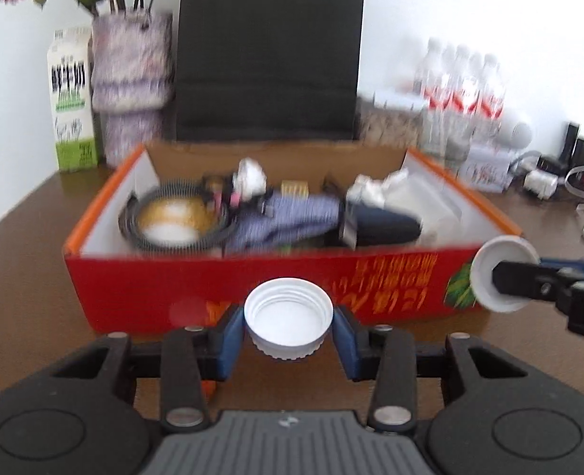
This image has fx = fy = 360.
Does the surface at (54,7) fall at a range of less than 80 cm from the camera? (Y/N) Answer: Y
Say the depth of the surface at (412,168). In centimetres, please. Round it. Answer: 41 cm
Measure the surface at (54,7) to the surface at (62,326), straight line. In centimetres, please. Round it. Answer: 59 cm
What's the camera depth reading for the surface at (62,326)? In centimetres, please. Round it. Answer: 22 cm
